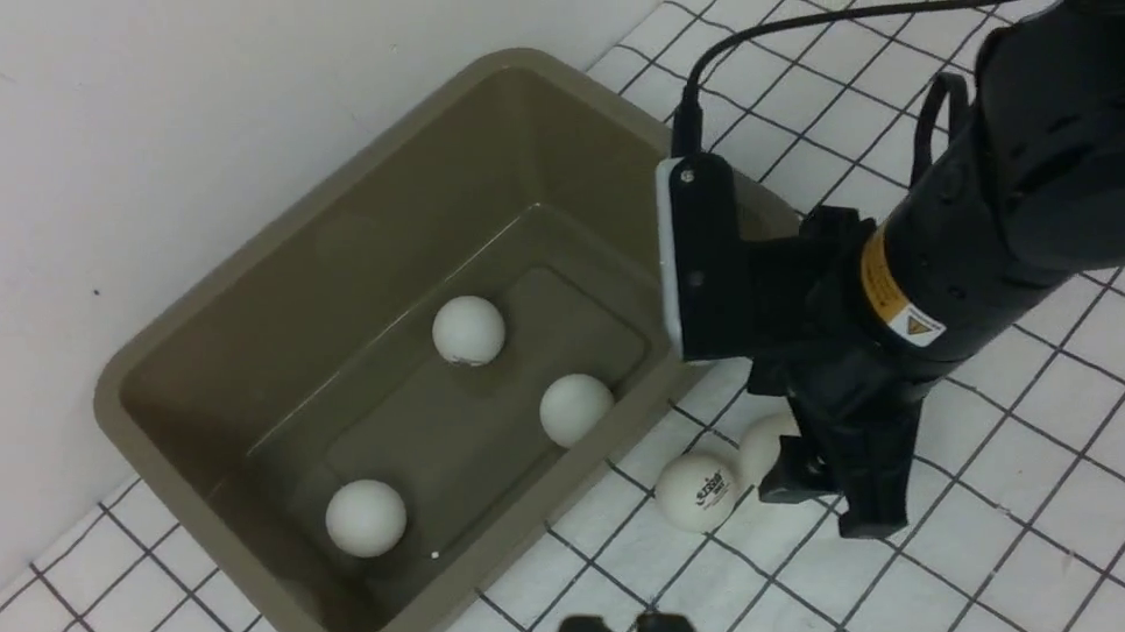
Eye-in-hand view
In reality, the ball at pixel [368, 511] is 39 millimeters wide.
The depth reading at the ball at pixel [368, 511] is 524 millimeters.
